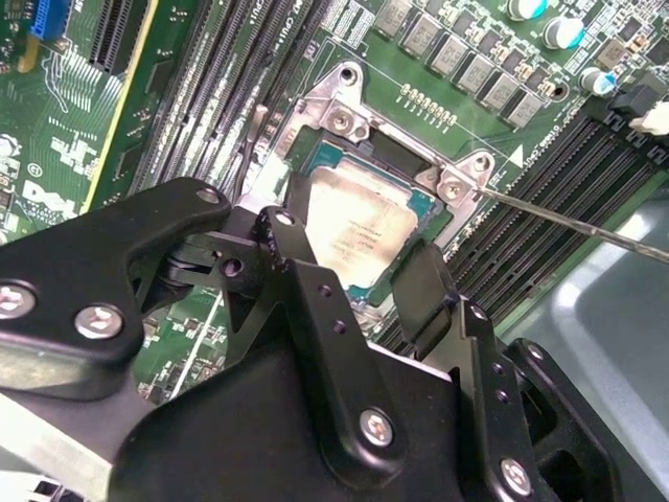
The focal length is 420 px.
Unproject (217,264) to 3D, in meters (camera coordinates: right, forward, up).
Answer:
(-0.031, 0.110, -0.004)

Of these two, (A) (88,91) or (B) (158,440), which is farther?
(A) (88,91)

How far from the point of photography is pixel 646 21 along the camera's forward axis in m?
0.126

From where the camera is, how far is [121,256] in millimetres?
76

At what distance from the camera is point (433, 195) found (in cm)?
15.3

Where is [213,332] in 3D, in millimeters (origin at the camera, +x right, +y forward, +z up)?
(-56, 194, -39)

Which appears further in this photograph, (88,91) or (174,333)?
(174,333)

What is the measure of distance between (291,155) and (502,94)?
73mm

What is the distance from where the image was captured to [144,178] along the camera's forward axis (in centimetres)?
15.2

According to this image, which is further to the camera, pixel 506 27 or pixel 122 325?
pixel 506 27

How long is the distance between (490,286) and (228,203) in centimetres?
11.8

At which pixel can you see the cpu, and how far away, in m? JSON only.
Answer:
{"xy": [361, 230], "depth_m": 0.156}

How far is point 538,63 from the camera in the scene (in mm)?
133

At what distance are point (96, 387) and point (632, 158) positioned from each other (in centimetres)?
17.1

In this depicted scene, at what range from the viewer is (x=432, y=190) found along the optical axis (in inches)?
6.03

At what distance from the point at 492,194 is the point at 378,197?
0.128 feet

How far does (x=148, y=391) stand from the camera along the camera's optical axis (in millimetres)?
214

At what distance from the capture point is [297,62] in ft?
0.439
